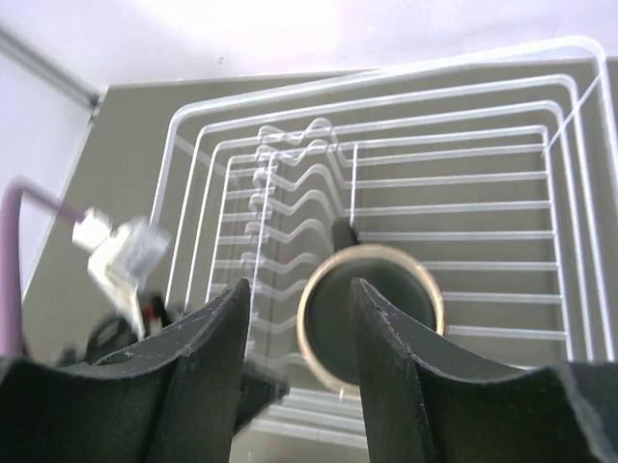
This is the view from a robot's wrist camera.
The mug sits 0.133 m from the gripper's fingertips.
